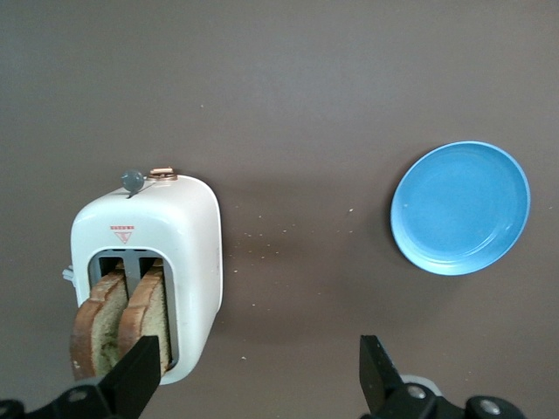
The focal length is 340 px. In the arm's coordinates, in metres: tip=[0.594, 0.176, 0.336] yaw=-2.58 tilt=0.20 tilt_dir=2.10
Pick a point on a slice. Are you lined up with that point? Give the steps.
Slice: at (144, 316)
Going straight down, the gripper lands at: (276, 189)
Error right in the image ~ -0.117 m
Error up in the image ~ -0.069 m
Image right, in the arm's axes = (cos(yaw), sin(yaw)) = (cos(-2.58), sin(-2.58)) = (-0.846, -0.533)
Image up, in the arm's axes = (-sin(yaw), cos(yaw)) = (0.533, -0.846)
Move = error right * image right + error up * image up = -0.117 * (-0.846, -0.533) + (-0.069) * (0.533, -0.846) = (0.062, 0.121) m
Target = tip + move = (0.594, 0.176) + (0.062, 0.121) = (0.656, 0.297) m
Distance to move = sqrt(0.062**2 + 0.121**2) = 0.136 m
Lined up (within 0.02 m)? 0.136 >= 0.02, so no
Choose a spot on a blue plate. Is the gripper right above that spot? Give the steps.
Blue plate: at (460, 204)
Going straight down, the gripper lands at: (276, 189)
Error right in the image ~ 0.271 m
Error up in the image ~ -0.025 m
Image right, in the arm's axes = (cos(yaw), sin(yaw)) = (cos(-2.58), sin(-2.58)) = (-0.846, -0.533)
Image up, in the arm's axes = (-sin(yaw), cos(yaw)) = (0.533, -0.846)
Move = error right * image right + error up * image up = 0.271 * (-0.846, -0.533) + (-0.025) * (0.533, -0.846) = (-0.243, -0.123) m
Target = tip + move = (0.594, 0.176) + (-0.243, -0.123) = (0.351, 0.053) m
Distance to move = sqrt((-0.243)**2 + (-0.123)**2) = 0.272 m
Lined up (within 0.02 m)? 0.272 >= 0.02, so no
